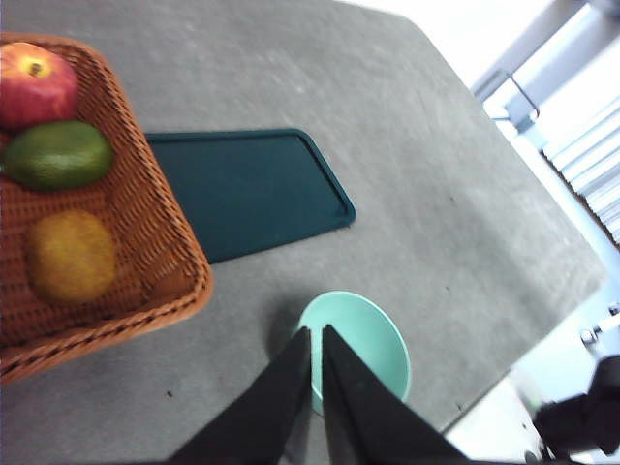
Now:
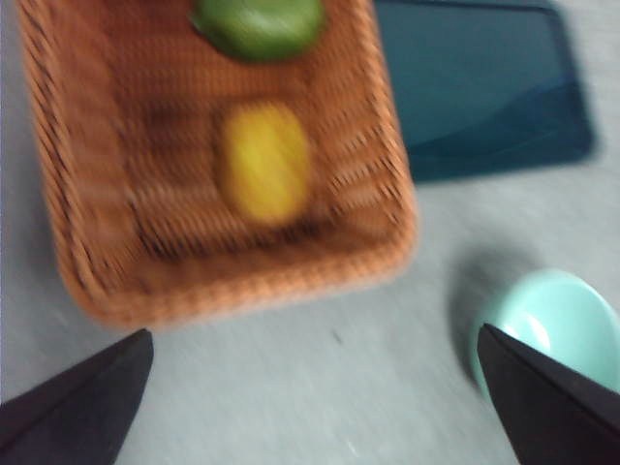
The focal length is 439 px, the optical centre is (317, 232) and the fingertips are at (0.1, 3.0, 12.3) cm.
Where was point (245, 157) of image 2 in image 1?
[51, 248]
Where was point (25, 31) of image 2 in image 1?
out of view
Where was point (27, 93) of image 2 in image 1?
out of view
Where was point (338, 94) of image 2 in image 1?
[131, 200]
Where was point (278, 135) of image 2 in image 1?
[77, 226]
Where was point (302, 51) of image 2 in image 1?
[98, 178]
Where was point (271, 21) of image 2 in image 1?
[67, 158]
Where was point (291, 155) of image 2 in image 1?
[93, 243]
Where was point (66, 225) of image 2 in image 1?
out of view
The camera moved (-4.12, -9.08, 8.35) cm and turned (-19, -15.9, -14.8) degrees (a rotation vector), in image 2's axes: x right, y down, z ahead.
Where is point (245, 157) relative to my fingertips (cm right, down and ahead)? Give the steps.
Match in image 1: (51, 248)
Lens distortion: small
Corrected for the turn = (51, 248) rotated by (19, 15.9, 14.8) degrees = (208, 55)
Shift in y = 55 - 157 = -102 px
Pixels from centre = 55 - 232 = -177 px
Depth = (focal length · move down - pixels from centre · move ahead) / shift = (439 · (-9.08) - (-177) · 8.35) / (-102) = (-3986.12 - (-1477.95)) / (-102) = -2508.17 / (-102) = 24.6 cm
Right of the camera = (x - centre x) · depth / focal length = (245 - 317) · 24.6 / 439 = -4.0 cm
Down from the camera = (y - centre y) · depth / focal length = (157 - 232) · 24.6 / 439 = -4.2 cm
Offset = (right, down, depth) - fingertips = (-4.0, -4.2, 24.6) - (0.1, 3.0, 12.3) = (-4.1, -7.2, 12.3) cm
Between the fingers? no
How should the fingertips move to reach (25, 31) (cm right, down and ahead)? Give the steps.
Match in image 1: out of view, so can't triangulate
Estimated depth ≈ 21.8 cm
Right of the camera = (x - centre x) · depth / focal length = (25 - 317) · 21.8 / 439 = -14.5 cm
Down from the camera = (y - centre y) · depth / focal length = (31 - 232) · 21.8 / 439 = -10.0 cm
Offset = (right, down, depth) - fingertips = (-14.5, -10.0, 21.8) - (0.1, 3.0, 12.3) = (-14.6, -13.0, 9.5) cm
Between the fingers? no
